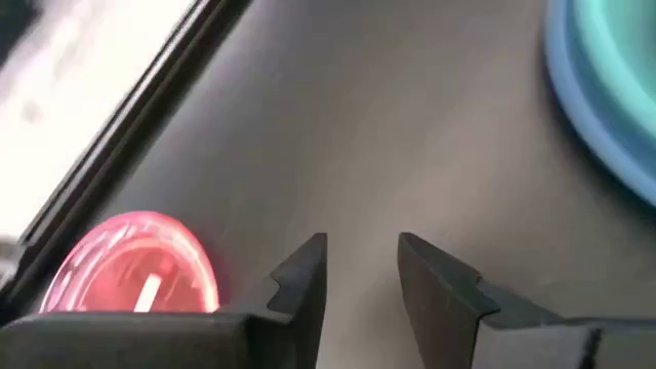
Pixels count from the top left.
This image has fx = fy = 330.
Is the pink dish at (134, 277) within a radius of 10 cm around the gripper fingertips?
no
